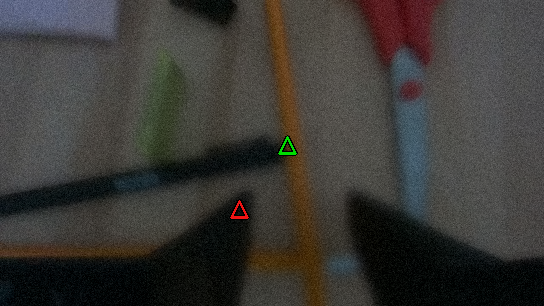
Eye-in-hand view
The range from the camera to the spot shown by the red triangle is 8.5 centimeters.
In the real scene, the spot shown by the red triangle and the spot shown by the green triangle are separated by 5.1 centimeters, point to point.
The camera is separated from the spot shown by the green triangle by 12.8 centimeters.
